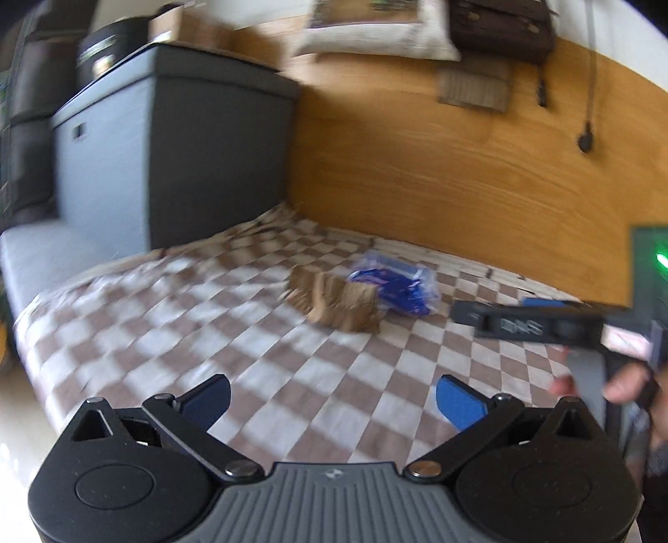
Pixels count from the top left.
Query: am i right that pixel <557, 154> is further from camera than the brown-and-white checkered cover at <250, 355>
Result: Yes.
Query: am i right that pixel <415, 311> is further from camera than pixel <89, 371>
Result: Yes.
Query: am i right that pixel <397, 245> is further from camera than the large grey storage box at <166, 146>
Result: Yes.
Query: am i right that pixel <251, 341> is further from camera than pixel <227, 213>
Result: No.
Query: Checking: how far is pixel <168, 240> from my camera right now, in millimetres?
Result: Its depth is about 443 millimetres.
